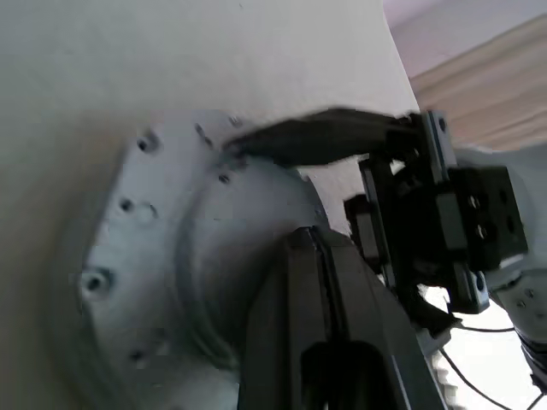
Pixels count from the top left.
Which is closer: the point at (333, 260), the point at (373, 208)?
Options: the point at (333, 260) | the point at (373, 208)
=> the point at (333, 260)
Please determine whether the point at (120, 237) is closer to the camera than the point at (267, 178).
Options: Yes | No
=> Yes
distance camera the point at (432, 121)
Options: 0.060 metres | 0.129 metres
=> 0.129 metres
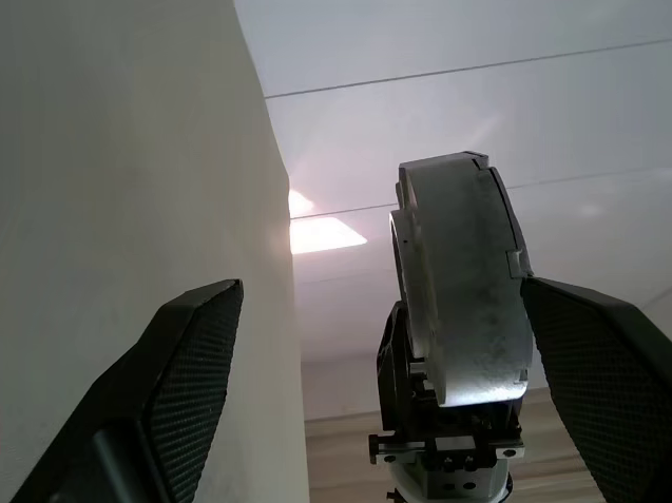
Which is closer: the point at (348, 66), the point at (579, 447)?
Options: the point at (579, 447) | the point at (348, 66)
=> the point at (579, 447)
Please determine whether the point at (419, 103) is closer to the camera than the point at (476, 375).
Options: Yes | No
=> No
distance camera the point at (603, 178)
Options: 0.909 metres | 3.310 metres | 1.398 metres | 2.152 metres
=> 0.909 metres
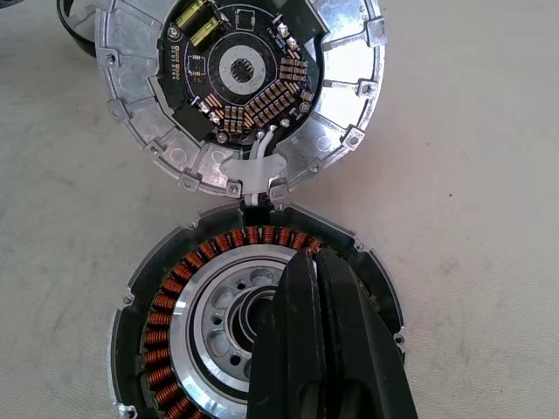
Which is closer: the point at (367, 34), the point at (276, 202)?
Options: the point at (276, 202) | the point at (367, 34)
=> the point at (367, 34)
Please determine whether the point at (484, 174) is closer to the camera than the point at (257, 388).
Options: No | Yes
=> No
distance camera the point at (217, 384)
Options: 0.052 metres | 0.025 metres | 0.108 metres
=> 0.108 metres
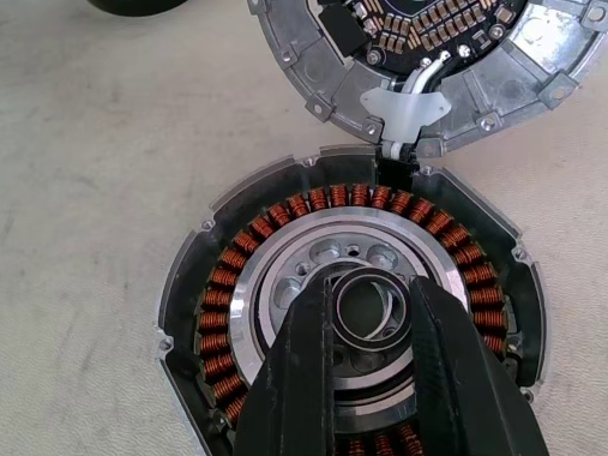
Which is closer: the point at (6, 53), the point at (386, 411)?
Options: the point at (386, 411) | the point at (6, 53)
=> the point at (386, 411)
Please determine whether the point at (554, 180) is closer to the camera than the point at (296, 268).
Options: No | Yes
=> No
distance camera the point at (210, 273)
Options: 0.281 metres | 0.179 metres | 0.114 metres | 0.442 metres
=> 0.114 metres
